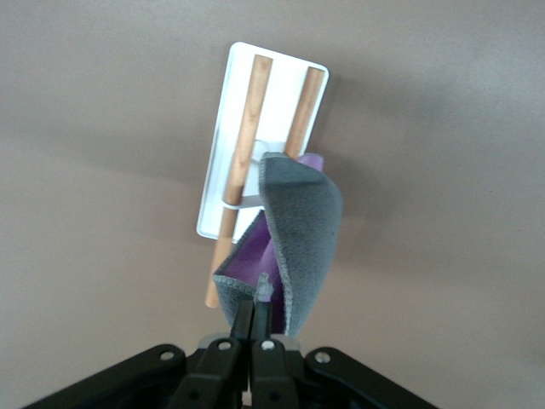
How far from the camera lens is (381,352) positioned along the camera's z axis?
55.1 centimetres

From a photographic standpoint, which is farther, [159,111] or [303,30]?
[159,111]

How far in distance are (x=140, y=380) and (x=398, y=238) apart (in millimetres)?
408

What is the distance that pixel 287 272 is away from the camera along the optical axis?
0.559ft

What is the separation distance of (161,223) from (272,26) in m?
0.27

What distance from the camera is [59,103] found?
0.37m

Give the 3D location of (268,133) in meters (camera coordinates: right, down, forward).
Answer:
(-0.007, -0.086, 0.378)

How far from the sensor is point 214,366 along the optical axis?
0.10 m

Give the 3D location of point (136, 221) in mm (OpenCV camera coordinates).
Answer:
(-183, 18, 435)

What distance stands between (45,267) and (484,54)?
2.015 ft

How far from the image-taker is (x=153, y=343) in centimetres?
53.9

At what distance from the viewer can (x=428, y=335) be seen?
534 millimetres

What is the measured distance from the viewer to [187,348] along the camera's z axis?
0.55m

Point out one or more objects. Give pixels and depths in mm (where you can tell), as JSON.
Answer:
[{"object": "rack", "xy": [223, 183]}, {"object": "towel", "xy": [297, 230], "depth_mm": 188}]

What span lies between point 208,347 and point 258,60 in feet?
0.63

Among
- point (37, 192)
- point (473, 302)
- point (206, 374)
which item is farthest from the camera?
point (473, 302)

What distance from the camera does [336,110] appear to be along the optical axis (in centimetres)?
37.1

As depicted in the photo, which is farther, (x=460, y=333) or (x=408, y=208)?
(x=460, y=333)
